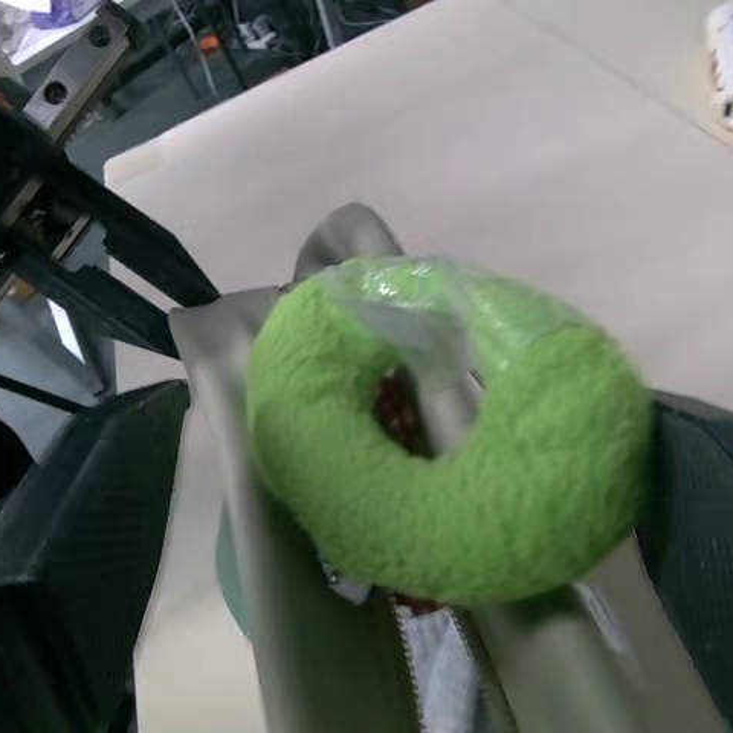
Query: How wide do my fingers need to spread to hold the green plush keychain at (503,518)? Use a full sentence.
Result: The green plush keychain at (503,518) has a width of 6.2 centimeters.
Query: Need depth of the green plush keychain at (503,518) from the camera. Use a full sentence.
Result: The camera's distance to the green plush keychain at (503,518) comes out to 7.9 centimeters.
